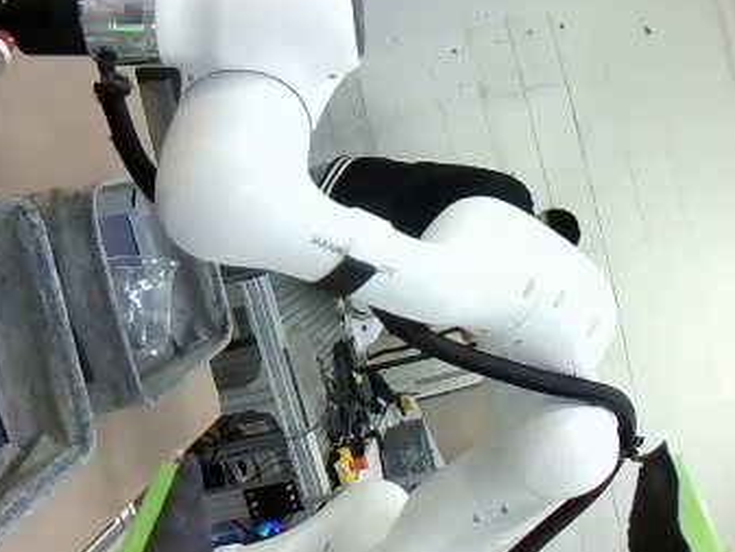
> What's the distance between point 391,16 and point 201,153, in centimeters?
303.9 cm
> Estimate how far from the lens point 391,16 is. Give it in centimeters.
I'd estimate 331.5 cm.
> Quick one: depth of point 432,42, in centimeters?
Its depth is about 332.6 cm.
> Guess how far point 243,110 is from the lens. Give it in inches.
Roughly 18.9 in.
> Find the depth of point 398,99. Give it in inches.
The camera is 133.1 in from point 398,99.
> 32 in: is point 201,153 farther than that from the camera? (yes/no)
No
